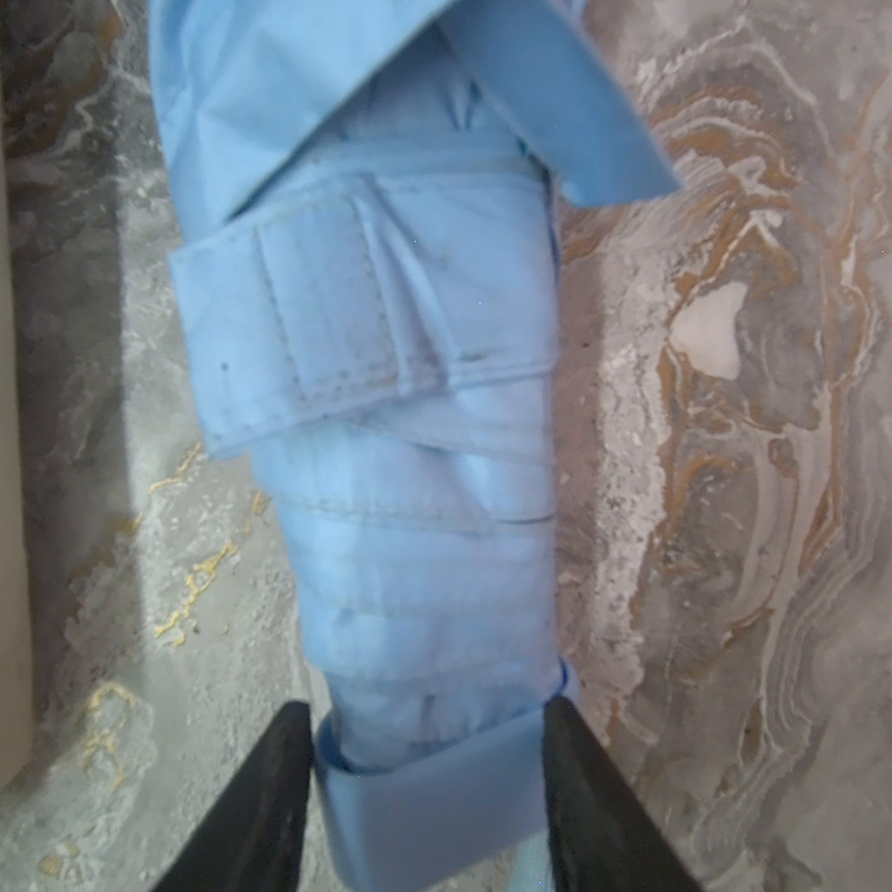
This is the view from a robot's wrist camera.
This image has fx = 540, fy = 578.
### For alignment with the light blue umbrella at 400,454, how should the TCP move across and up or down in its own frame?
0.4 cm to the left, 4.7 cm up.

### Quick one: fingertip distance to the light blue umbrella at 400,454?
About 4.8 cm.

